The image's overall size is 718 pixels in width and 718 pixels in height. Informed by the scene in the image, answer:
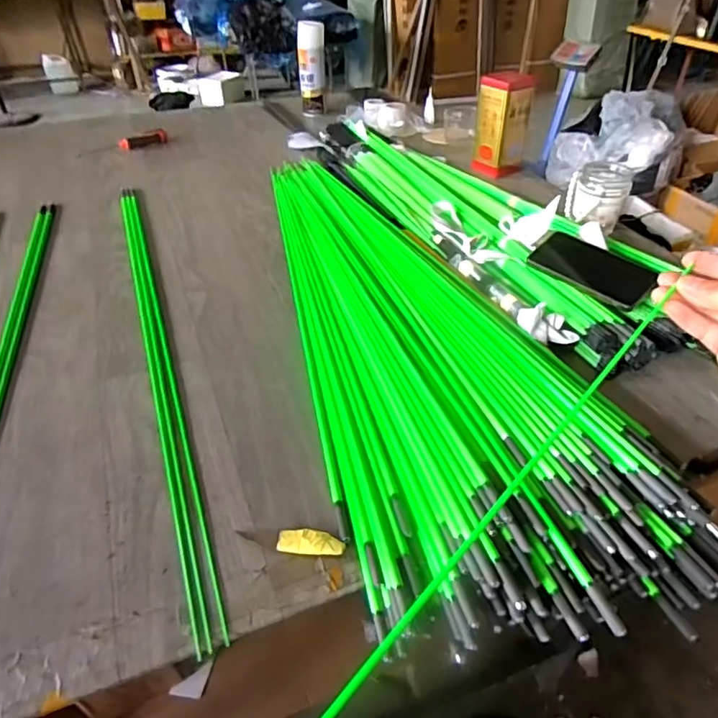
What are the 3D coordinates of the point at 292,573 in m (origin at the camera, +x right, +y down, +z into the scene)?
(-0.056, 0.184, 0.436)

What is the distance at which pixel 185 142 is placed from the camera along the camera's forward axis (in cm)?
133.5

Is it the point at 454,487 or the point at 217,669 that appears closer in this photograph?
the point at 454,487

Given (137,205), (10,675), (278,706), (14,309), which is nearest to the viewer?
(10,675)

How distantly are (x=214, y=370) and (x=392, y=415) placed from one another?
0.24 meters

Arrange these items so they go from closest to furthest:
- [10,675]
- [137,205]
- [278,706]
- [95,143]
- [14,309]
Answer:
1. [10,675]
2. [14,309]
3. [278,706]
4. [137,205]
5. [95,143]

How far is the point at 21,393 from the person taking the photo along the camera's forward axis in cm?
64.4

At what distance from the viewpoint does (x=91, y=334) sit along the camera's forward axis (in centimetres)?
73.5

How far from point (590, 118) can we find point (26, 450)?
2.49 metres

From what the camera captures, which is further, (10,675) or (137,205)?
(137,205)

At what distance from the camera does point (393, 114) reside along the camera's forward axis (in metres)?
1.37

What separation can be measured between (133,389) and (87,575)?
0.824 feet

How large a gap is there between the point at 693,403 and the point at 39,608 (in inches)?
26.71

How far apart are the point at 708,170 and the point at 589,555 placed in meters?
2.56

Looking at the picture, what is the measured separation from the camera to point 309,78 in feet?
4.71

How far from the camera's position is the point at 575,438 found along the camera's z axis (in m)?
0.49

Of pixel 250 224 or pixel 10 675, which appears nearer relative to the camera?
pixel 10 675

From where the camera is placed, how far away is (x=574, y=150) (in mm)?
2363

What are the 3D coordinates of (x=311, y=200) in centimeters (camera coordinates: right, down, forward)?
(-8.7, -29.1, 103.2)

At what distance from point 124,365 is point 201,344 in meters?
0.10

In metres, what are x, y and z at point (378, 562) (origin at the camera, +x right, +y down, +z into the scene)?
(0.017, 0.171, 0.424)

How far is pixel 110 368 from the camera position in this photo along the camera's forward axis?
676 mm

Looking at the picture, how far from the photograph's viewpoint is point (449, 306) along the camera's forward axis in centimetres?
68.9
